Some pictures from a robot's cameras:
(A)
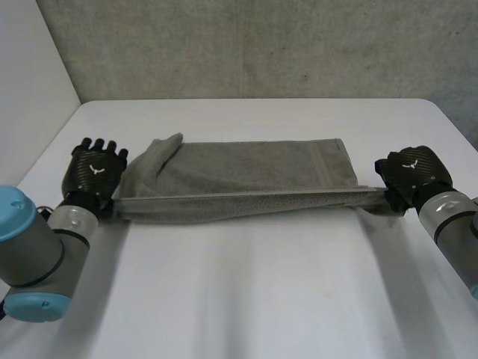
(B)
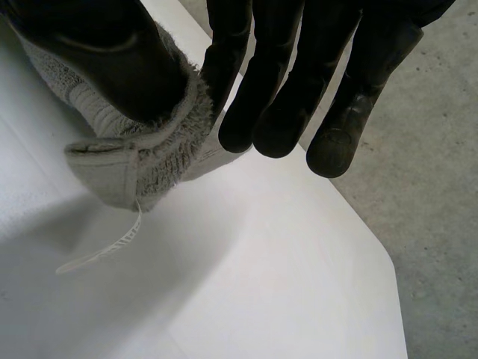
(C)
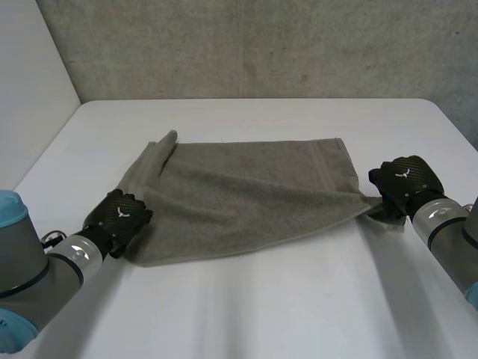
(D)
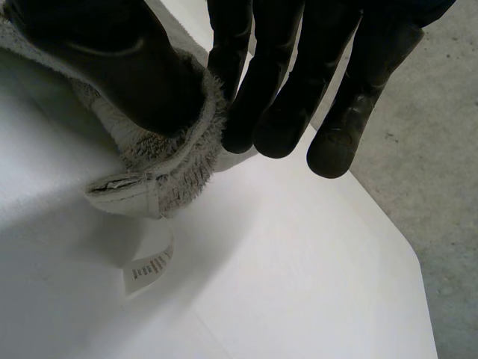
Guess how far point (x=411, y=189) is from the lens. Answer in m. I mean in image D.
Point (x=411, y=189) has a depth from the camera of 0.606m.
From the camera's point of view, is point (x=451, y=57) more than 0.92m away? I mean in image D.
no
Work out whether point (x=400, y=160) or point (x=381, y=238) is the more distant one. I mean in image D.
Between point (x=400, y=160) and point (x=381, y=238), the object deeper in the scene is point (x=400, y=160).
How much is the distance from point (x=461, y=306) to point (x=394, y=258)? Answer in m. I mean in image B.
Between point (x=461, y=306) and point (x=394, y=258), the distance is 0.164m.
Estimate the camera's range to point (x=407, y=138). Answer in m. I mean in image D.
Point (x=407, y=138) lies at roughly 0.584m from the camera.
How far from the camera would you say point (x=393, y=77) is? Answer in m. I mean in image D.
The estimated depth of point (x=393, y=77) from the camera is 0.563m.
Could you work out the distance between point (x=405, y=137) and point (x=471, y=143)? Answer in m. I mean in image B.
The segment joining point (x=405, y=137) and point (x=471, y=143) has a length of 0.110m.
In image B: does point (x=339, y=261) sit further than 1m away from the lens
no
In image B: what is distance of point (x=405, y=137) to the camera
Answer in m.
The range from the camera to point (x=405, y=137) is 0.584m.
